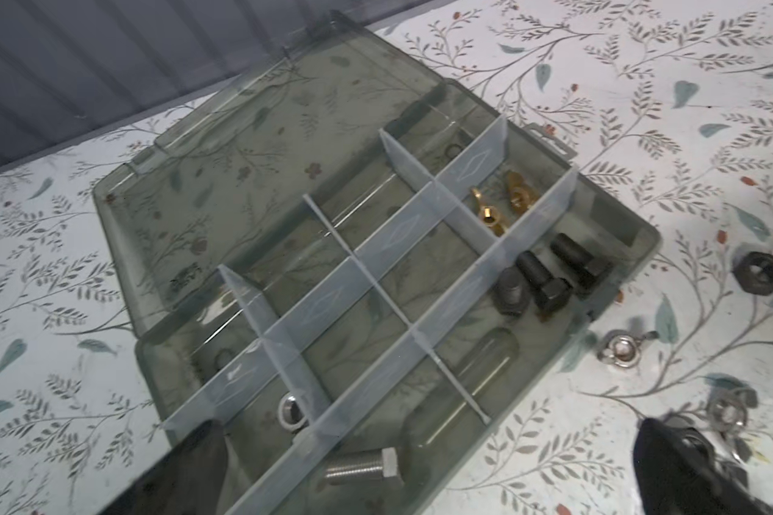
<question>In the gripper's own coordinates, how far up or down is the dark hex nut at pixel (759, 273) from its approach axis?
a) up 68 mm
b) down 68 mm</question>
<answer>b</answer>
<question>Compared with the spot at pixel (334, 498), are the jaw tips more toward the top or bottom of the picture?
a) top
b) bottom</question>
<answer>a</answer>
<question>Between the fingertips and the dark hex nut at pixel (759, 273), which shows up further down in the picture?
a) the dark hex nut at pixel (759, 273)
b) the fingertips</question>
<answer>b</answer>
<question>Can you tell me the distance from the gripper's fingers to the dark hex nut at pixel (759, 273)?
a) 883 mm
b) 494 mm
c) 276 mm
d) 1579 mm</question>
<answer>c</answer>
